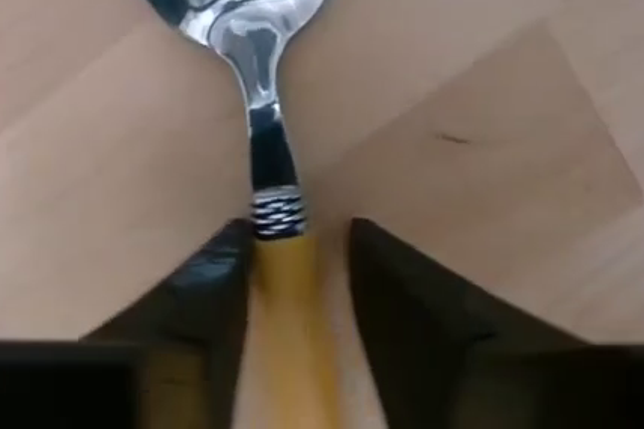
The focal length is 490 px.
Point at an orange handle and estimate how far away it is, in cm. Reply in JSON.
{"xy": [295, 345], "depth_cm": 9.6}
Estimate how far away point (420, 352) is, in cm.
7.0
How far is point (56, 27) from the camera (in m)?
0.081
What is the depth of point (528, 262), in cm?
8.9
